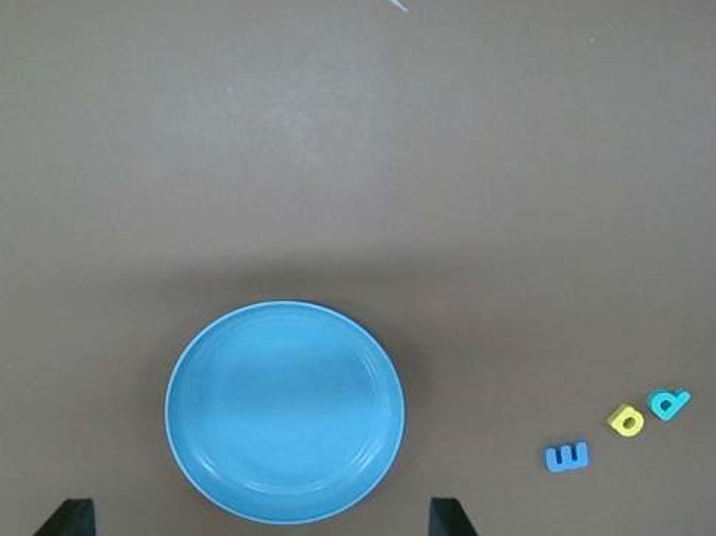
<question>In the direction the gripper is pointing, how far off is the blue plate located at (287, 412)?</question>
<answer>31.7 centimeters</answer>
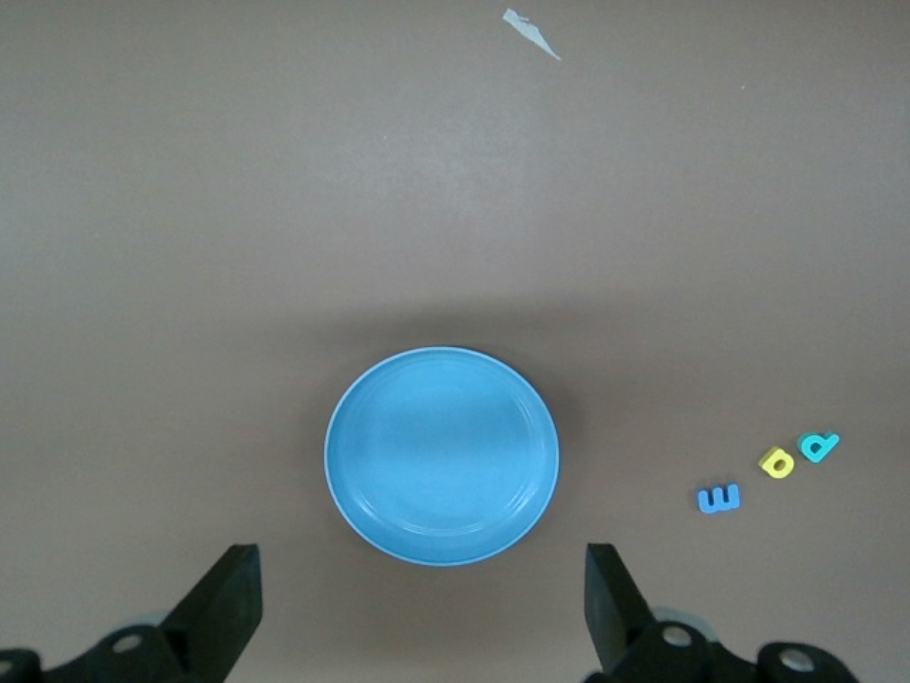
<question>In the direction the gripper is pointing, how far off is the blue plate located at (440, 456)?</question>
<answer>31.3 centimeters</answer>
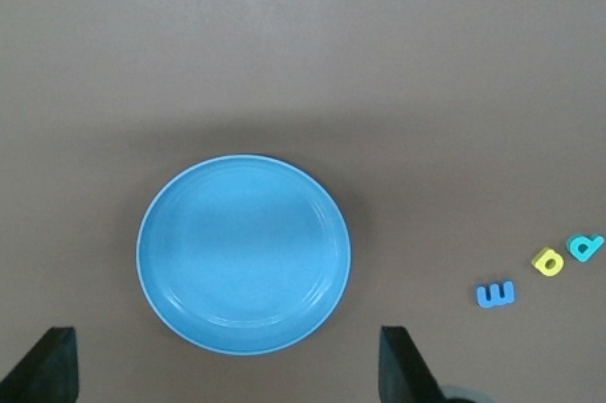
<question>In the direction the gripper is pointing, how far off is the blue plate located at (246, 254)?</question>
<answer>32.2 centimeters</answer>
